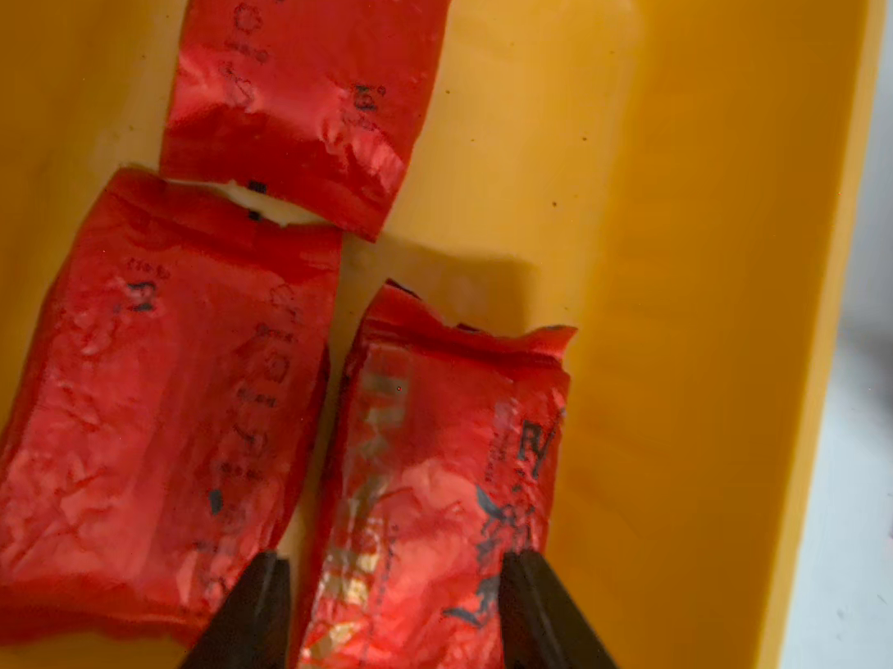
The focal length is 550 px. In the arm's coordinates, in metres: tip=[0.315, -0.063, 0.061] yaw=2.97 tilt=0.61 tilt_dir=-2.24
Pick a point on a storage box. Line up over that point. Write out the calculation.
Storage box: pixel (685, 207)
Where the gripper would land: (373, 532)
Offset right in the picture ≈ 0.087 m
Offset up in the picture ≈ 0.066 m
Picture right, in the arm's axes = (cos(yaw), sin(yaw)) = (cos(2.97), sin(2.97)) = (-0.985, 0.171)
Picture up, in the arm's axes = (-sin(yaw), cos(yaw)) = (-0.171, -0.985)
Move = offset right * picture right + offset up * picture up = 0.087 * (-0.985, 0.171) + 0.066 * (-0.171, -0.985) = (-0.097, -0.050) m
Target = tip + move = (0.315, -0.063) + (-0.097, -0.050) = (0.218, -0.113) m
Distance to move = sqrt((-0.097)^2 + (-0.050)^2) = 0.109 m
Lined up before moving (within 0.02 m)? 0.109 >= 0.02, so no
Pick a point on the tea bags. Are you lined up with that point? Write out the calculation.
Tea bags: pixel (303, 34)
Where the gripper would land: (373, 532)
Offset right in the picture ≈ -0.013 m
Offset up in the picture ≈ 0.098 m
Picture right, in the arm's axes = (cos(yaw), sin(yaw)) = (cos(2.97), sin(2.97)) = (-0.985, 0.171)
Picture up, in the arm's axes = (-sin(yaw), cos(yaw)) = (-0.171, -0.985)
Move = offset right * picture right + offset up * picture up = -0.013 * (-0.985, 0.171) + 0.098 * (-0.171, -0.985) = (-0.004, -0.099) m
Target = tip + move = (0.315, -0.063) + (-0.004, -0.099) = (0.311, -0.162) m
Distance to move = sqrt((-0.004)^2 + (-0.099)^2) = 0.099 m
Lined up (within 0.02 m)? 0.099 >= 0.02, so no
